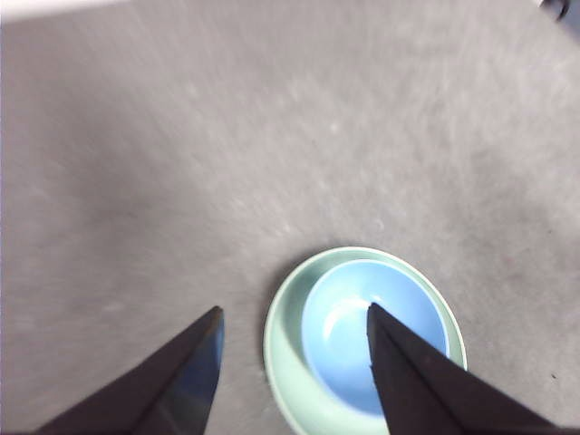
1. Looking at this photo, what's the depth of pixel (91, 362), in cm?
Roughly 34.6cm.
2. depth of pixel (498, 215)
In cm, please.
I'd estimate 52.9cm.
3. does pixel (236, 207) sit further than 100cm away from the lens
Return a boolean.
False
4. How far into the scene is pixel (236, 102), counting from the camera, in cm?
It's about 50.1cm away.
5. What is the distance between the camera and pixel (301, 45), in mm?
That's 567mm.
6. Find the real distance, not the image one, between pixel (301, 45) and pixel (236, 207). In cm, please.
Looks like 26.7cm.
